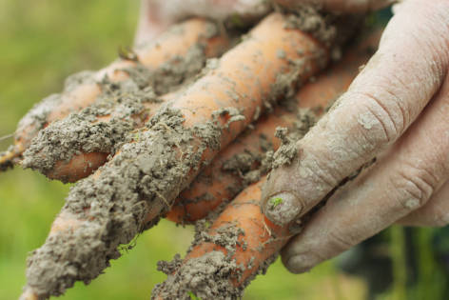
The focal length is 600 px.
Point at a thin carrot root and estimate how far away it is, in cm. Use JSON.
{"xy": [264, 138], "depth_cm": 24.2}
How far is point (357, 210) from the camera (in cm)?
21.4
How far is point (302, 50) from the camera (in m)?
0.254
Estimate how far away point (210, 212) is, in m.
0.228
